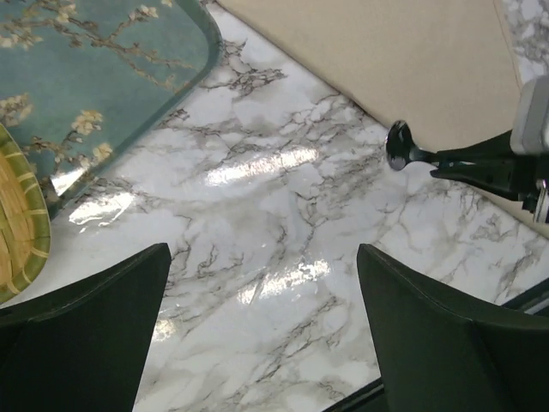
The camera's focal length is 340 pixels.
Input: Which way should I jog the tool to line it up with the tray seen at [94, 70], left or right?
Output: Left, as far as I can tell.
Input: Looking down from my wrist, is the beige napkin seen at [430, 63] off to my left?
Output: Nope.
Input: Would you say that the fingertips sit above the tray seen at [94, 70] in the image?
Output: Nope.
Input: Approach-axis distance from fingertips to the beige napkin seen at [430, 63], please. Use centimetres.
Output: Approx. 36.9 centimetres.
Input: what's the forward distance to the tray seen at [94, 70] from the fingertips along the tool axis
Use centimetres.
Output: The tray seen at [94, 70]: 20.9 centimetres.
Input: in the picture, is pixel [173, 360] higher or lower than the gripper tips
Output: Pixel [173, 360] is lower in the picture.
